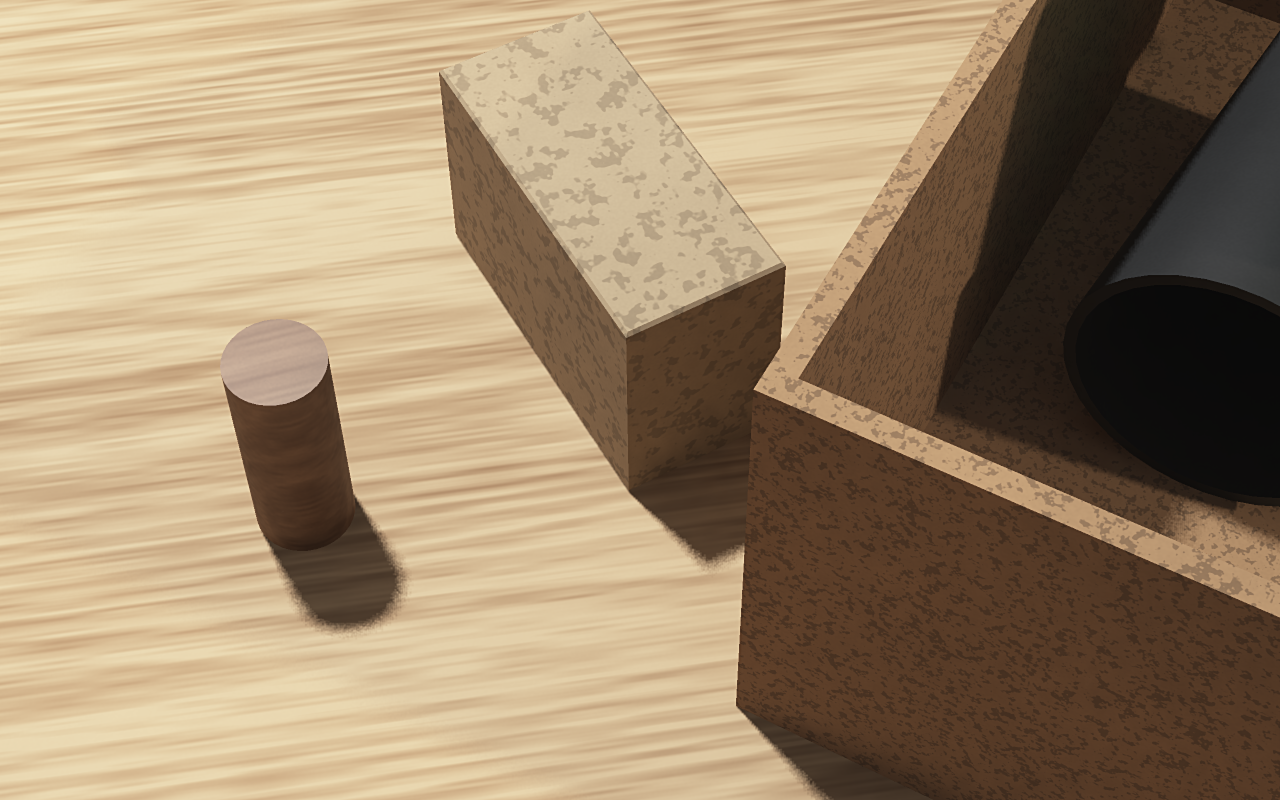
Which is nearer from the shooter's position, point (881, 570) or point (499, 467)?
point (881, 570)

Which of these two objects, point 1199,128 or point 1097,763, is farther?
point 1199,128

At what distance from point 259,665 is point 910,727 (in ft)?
0.485

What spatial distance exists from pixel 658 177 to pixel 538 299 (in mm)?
46

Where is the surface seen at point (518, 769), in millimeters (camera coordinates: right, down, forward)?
(-27, 81, 529)

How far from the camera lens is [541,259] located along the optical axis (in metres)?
0.556

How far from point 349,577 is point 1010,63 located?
190 mm

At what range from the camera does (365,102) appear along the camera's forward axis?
0.644 metres

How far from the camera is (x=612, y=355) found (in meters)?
0.537

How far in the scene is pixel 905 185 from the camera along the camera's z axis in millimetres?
469

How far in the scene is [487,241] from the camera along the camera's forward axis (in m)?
0.592

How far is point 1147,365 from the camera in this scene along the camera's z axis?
0.573 meters

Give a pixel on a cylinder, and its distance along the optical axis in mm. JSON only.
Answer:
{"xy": [289, 433], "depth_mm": 524}

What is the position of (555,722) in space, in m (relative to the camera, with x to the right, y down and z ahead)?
(-0.019, 0.071, 0.536)

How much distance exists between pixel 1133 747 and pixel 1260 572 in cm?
10.3

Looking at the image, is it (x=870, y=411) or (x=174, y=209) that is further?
(x=174, y=209)

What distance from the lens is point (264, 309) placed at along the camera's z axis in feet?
1.980

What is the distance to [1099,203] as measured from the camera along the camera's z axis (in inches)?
24.34
